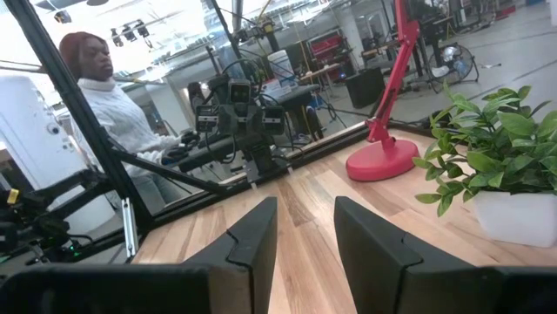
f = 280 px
the plant sideways correction	Right 19 cm
the plant ahead of fingertips along the tool axis	14 cm
